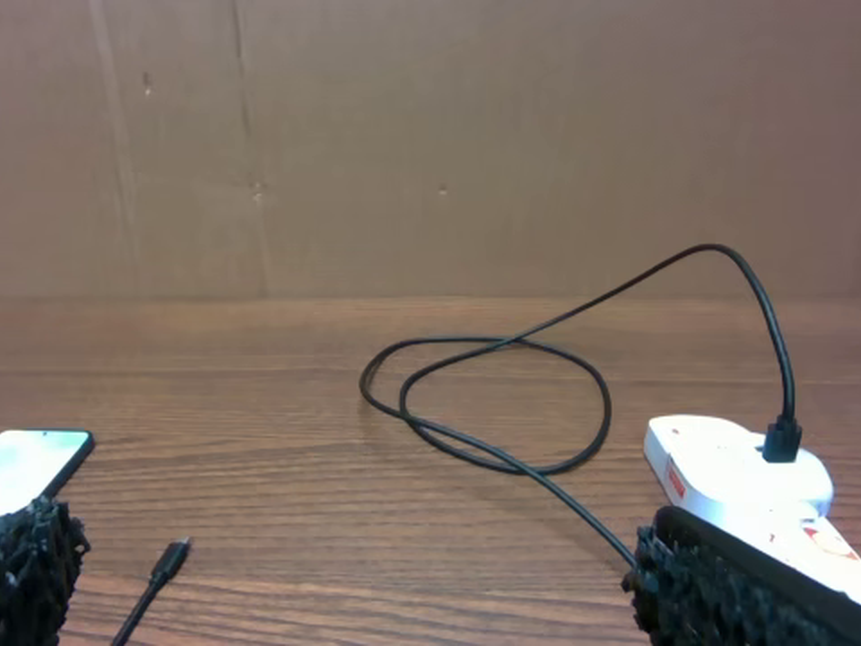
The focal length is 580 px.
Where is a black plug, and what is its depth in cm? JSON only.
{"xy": [784, 436], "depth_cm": 28.8}
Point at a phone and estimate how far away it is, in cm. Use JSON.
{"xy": [22, 467], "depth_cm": 38.7}
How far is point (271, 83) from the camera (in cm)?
55.0
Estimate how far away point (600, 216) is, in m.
0.569
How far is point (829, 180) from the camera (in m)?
0.531
